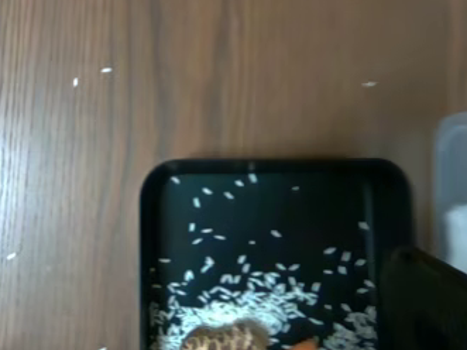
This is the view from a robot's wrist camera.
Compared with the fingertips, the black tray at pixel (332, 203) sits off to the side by 0.123 m to the right.
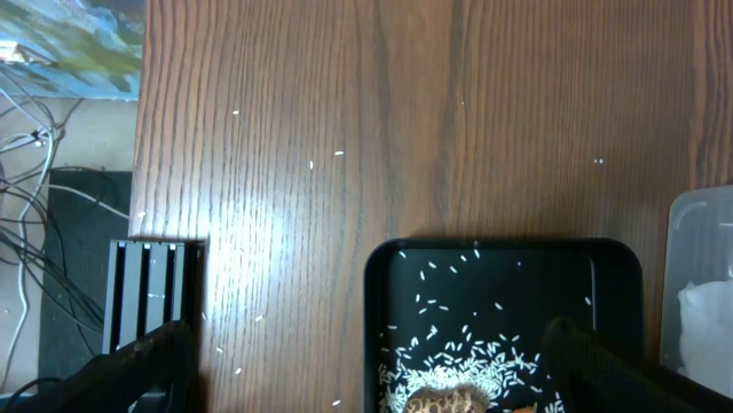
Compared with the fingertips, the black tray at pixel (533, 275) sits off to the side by 0.127 m to the right.
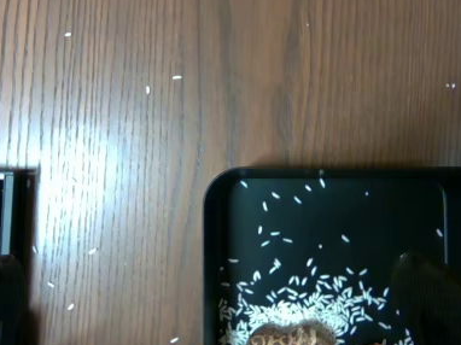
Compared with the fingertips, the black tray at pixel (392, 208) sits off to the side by 0.135 m to the right.
